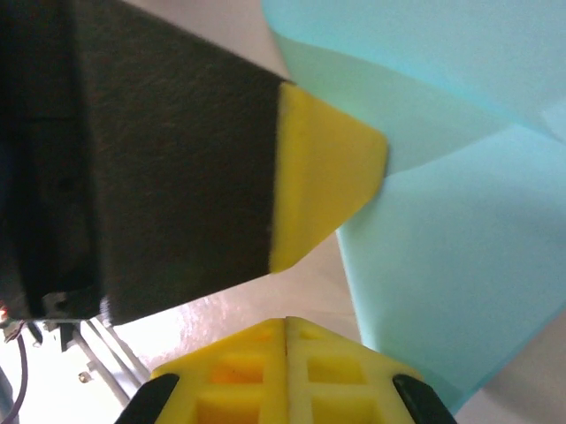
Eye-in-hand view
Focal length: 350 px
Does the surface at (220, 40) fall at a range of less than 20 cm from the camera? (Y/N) Y
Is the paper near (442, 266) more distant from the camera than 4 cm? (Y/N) Y
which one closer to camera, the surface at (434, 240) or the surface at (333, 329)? Should be the surface at (434, 240).
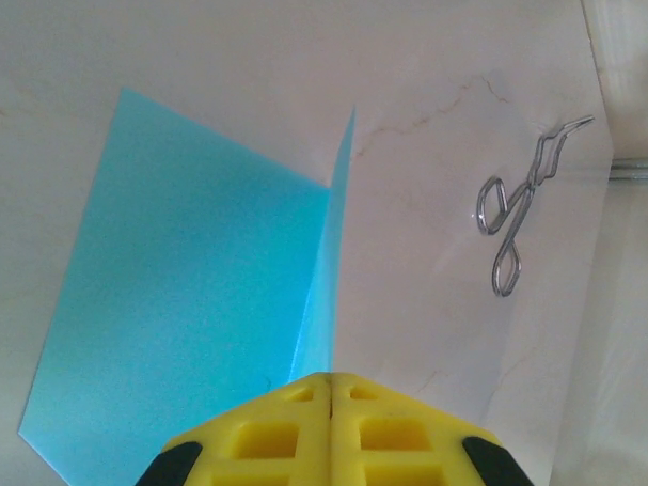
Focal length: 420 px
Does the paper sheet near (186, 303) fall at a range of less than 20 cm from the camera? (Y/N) Y
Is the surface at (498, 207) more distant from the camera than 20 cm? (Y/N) Y
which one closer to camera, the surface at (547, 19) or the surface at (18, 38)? Should be the surface at (18, 38).
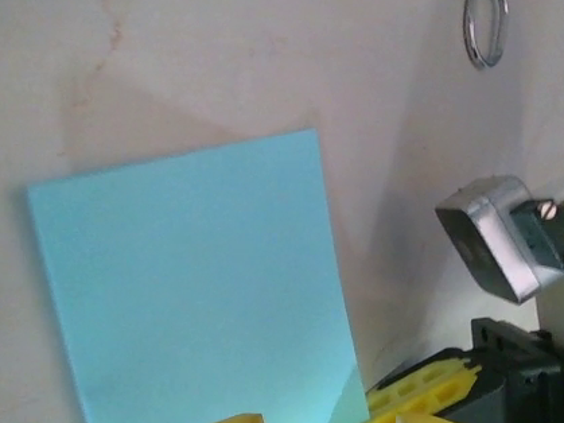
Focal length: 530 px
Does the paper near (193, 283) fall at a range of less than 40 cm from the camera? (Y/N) Y
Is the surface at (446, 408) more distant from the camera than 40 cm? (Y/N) N
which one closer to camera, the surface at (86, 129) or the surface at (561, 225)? Should be the surface at (86, 129).
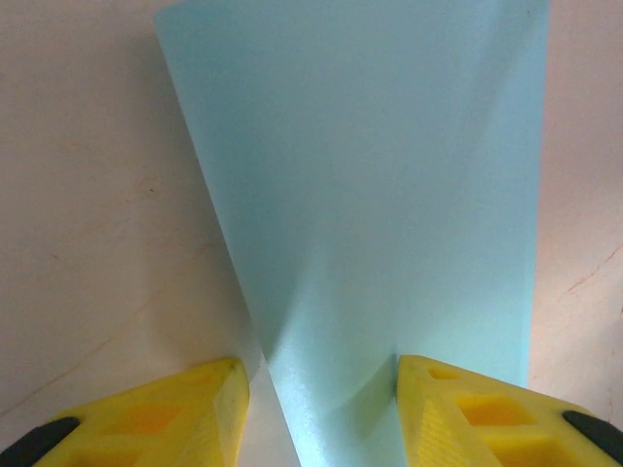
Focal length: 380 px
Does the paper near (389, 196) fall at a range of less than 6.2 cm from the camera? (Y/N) N
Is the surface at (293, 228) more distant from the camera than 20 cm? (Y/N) N
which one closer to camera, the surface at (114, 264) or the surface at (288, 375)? Should be the surface at (114, 264).
